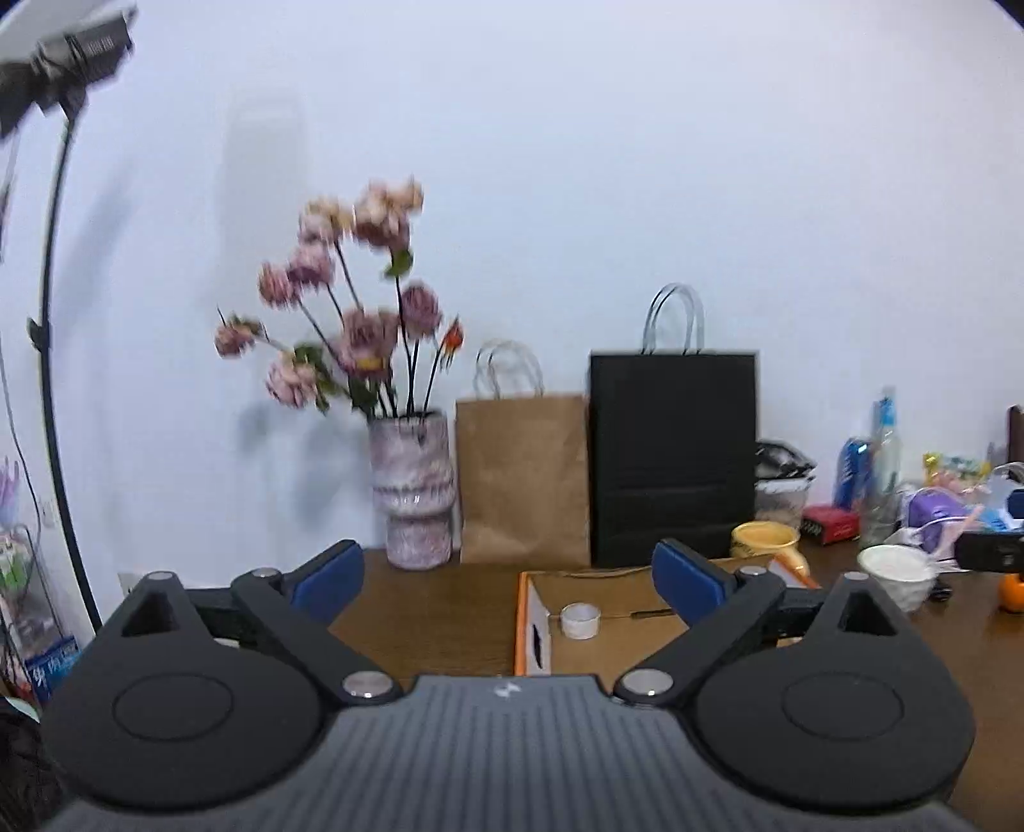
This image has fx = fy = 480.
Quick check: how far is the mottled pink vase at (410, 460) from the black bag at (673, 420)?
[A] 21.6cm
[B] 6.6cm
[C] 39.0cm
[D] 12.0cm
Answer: [C]
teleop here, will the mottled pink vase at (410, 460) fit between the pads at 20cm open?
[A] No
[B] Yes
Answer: [B]
